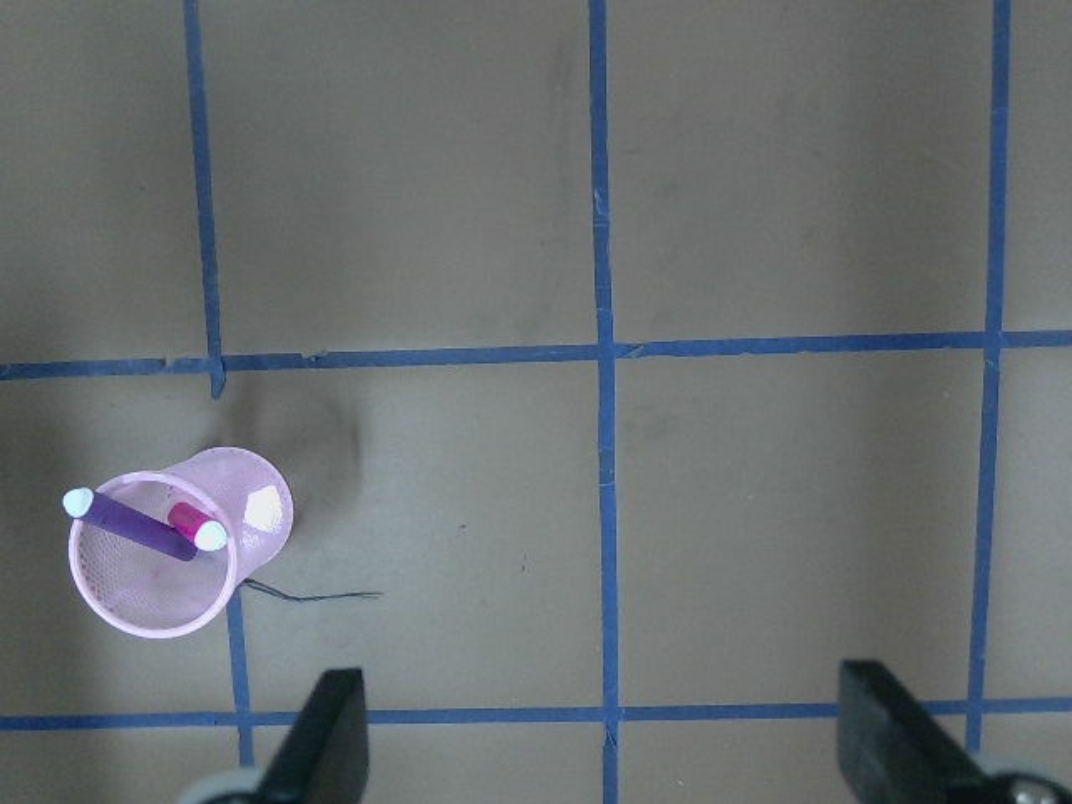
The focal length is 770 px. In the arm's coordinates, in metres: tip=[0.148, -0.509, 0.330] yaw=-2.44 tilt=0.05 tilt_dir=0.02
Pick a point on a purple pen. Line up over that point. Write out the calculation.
Purple pen: pixel (84, 503)
Spot straight below the gripper: (579, 460)
Gap right in the image ≈ -0.239 m
Gap up in the image ≈ 0.001 m
Image right, in the arm's axes = (cos(yaw), sin(yaw)) = (cos(-2.44), sin(-2.44)) = (-0.764, -0.645)
Image up, in the arm's axes = (-sin(yaw), cos(yaw)) = (0.645, -0.764)
Move = gap right × image right + gap up × image up = -0.239 × (-0.764, -0.645) + 0.001 × (0.645, -0.764) = (0.183, 0.153) m
New position = tip + move = (0.148, -0.509) + (0.183, 0.153) = (0.331, -0.356) m
Length of the move = √(0.183² + 0.153²) = 0.239 m
Lined up to begin with (within 0.02 m)? 0.239 ≥ 0.02, so no
